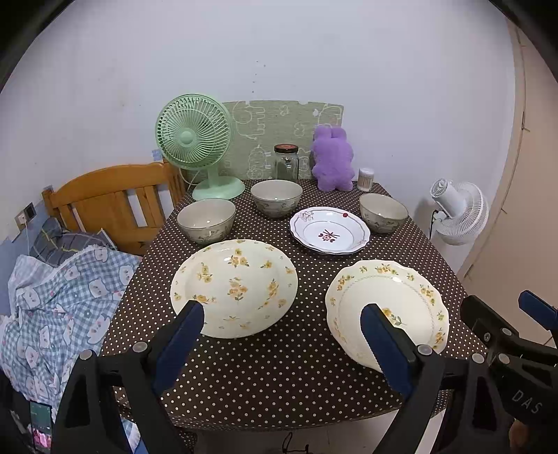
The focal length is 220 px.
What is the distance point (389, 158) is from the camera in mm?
708

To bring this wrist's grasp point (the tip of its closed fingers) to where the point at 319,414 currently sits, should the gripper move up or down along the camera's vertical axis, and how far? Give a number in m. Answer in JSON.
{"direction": "down", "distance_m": 0.171}

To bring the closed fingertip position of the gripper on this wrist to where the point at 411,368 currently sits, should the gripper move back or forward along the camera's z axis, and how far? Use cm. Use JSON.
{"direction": "back", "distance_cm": 7.2}

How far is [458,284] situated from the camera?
1.134 ft

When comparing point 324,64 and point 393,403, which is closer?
point 393,403

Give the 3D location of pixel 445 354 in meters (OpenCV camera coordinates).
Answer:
(0.261, 0.177, 0.232)

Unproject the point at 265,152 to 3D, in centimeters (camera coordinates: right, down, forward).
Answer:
(-5.4, -31.0, 68.8)

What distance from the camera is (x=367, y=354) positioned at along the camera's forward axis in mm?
242

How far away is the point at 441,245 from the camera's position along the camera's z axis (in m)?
1.013

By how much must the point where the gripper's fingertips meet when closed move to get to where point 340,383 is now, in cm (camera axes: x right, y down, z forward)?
(7.6, 14.6, 9.6)

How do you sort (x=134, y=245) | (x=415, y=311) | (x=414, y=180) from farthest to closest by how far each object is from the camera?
(x=134, y=245) → (x=414, y=180) → (x=415, y=311)

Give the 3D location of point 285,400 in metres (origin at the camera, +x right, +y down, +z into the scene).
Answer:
(0.005, 0.192, 0.210)

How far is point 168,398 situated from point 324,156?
0.690m

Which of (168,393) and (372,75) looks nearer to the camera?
(168,393)

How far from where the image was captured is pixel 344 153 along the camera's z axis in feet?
2.004

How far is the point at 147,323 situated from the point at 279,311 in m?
0.220

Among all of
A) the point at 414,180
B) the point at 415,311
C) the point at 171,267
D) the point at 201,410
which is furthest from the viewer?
the point at 414,180

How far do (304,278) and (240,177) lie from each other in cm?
50.8

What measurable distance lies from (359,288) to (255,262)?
0.618 feet

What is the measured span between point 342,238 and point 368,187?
32.0 cm

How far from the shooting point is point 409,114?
0.590m

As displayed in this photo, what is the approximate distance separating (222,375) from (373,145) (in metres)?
0.807

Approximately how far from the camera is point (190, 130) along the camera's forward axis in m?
0.426

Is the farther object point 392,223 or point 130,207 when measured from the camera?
point 130,207

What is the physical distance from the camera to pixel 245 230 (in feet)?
1.601

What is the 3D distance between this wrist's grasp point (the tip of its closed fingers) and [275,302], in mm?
174

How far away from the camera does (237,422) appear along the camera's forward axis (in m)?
0.184
